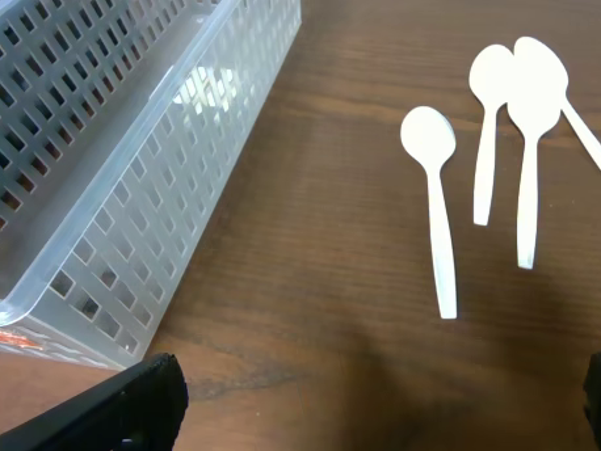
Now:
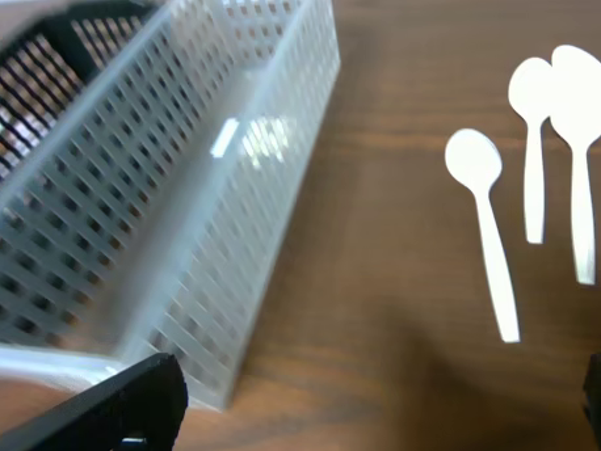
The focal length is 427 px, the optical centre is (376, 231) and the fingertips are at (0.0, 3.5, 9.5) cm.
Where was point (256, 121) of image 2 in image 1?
[204, 65]
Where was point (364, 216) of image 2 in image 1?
[311, 181]
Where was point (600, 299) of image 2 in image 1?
[536, 284]
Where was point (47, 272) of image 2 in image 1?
out of view
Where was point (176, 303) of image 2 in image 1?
[89, 245]
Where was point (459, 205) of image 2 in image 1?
[410, 180]
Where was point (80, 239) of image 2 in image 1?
out of view
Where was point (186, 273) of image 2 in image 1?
[105, 214]
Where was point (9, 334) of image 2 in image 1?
out of view
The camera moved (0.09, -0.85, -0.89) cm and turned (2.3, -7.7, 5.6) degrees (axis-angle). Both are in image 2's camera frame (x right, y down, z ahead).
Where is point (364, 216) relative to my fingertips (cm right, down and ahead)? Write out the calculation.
Match in image 1: (311, 181)
Lens distortion: small
With the camera's turn undone = (311, 181) rotated by (-2.3, 7.7, -5.6) degrees = (365, 202)
Parallax in y = 202 - 216 = -14 px
Pixels from centre = 202 - 231 = -29 px
Depth = (focal length × move down - pixels from centre × move ahead) / parallax = (427 × (-0.85) - (-29) × (-0.89)) / (-14) = (-362.95 - 25.81) / (-14) = -388.76 / (-14) = 27.8 cm
Right of the camera = (x - centre x) × depth / focal length = (364 - 376) × 27.8 / 427 = -0.8 cm
Down from the camera = (y - centre y) × depth / focal length = (216 - 231) × 27.8 / 427 = -1.0 cm
From the fingertips = (right, down, depth) - fingertips = (-0.8, -1.0, 27.8) - (0.0, 3.5, 9.5) = (-0.8, -4.5, 18.3) cm
Would the fingertips close on that exact spot? no
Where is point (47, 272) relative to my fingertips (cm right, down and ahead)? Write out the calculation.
Match in image 1: out of view, so can't triangulate
Depth ≈ 23.9 cm
Right of the camera ≈ -18.6 cm
Down from the camera ≈ 2.3 cm
From the fingertips = (right, down, depth) - fingertips = (-18.6, 2.3, 23.9) - (0.0, 3.5, 9.5) = (-18.6, -1.2, 14.4) cm
Would the fingertips close on that exact spot? no
